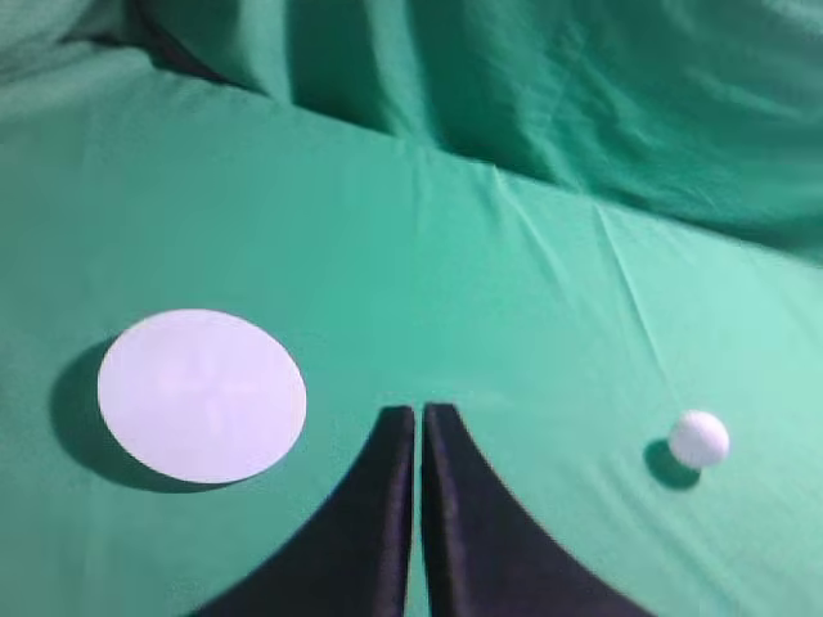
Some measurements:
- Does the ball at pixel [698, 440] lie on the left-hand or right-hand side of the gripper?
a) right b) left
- a
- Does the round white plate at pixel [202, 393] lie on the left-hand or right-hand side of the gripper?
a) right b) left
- b
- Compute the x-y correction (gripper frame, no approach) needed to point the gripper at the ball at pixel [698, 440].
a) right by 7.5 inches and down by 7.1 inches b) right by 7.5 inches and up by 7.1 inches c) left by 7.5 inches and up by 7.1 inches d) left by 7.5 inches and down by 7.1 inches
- a
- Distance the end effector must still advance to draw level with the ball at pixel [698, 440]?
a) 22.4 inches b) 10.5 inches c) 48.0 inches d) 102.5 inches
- b
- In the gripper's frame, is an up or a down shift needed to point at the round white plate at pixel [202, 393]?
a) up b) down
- b
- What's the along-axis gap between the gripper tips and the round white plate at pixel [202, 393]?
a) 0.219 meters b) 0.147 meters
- a
